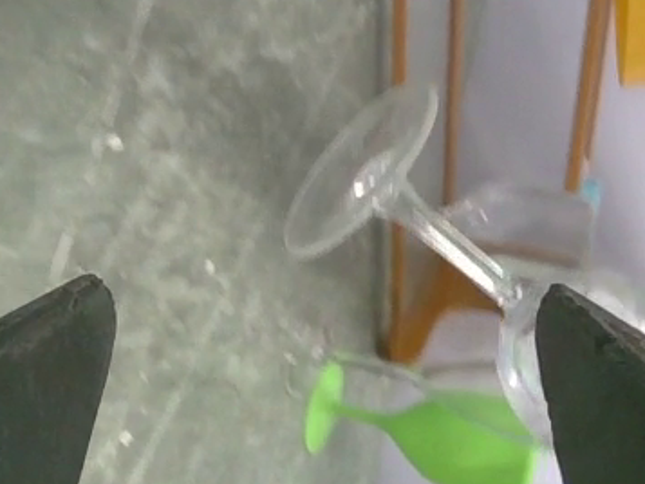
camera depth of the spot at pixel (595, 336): 0.11 m
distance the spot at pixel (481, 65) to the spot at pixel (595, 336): 0.90 m
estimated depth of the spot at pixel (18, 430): 0.11 m
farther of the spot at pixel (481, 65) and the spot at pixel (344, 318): the spot at pixel (481, 65)
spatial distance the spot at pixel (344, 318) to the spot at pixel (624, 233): 0.40 m
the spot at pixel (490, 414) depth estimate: 0.56 m
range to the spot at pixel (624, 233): 0.87 m
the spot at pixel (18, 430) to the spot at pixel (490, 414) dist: 0.48 m
